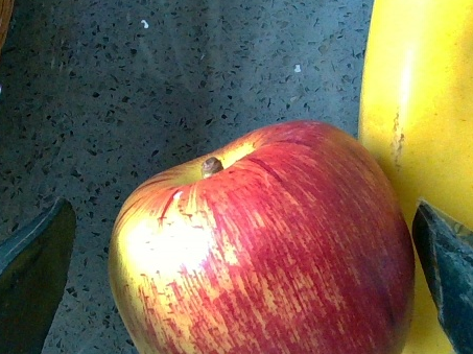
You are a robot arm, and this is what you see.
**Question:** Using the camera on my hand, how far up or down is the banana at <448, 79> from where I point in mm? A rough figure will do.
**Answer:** up by 24

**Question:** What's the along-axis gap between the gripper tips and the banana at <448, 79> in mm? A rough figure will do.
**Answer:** 26

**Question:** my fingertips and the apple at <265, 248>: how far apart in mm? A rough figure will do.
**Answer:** 25

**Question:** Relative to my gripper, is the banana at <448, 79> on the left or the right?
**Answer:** right

